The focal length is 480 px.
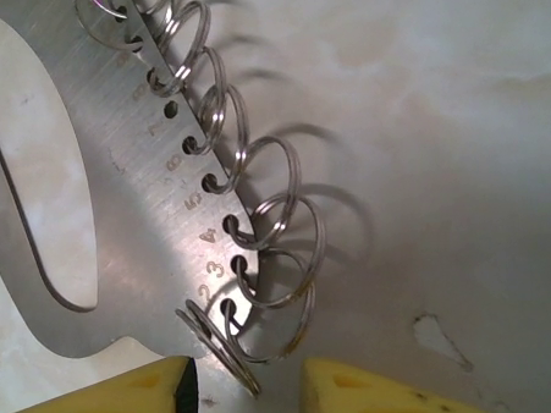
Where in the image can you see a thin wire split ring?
(257,222)

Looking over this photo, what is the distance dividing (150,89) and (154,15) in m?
0.019

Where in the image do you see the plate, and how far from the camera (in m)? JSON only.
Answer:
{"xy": [136, 181], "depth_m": 0.115}

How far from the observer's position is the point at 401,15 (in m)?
0.089

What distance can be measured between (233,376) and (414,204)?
0.169 ft

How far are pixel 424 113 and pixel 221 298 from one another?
55 millimetres

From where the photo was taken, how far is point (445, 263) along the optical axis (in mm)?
85

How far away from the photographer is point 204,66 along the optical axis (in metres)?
0.108

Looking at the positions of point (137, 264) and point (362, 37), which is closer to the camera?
point (362, 37)

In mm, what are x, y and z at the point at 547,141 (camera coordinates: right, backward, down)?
(43, -79, -10)

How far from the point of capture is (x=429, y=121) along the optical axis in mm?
86

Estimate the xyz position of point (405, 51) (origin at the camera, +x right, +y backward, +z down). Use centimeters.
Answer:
(2.4, -8.8, -2.8)

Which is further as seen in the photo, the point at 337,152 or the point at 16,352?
the point at 16,352

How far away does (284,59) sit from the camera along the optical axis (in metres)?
0.099

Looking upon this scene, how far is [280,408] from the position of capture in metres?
0.098

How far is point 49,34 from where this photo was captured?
0.130 meters

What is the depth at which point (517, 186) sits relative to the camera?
0.080 meters

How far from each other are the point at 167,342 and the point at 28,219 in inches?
2.27

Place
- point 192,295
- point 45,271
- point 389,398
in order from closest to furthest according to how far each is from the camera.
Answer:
point 389,398 < point 192,295 < point 45,271
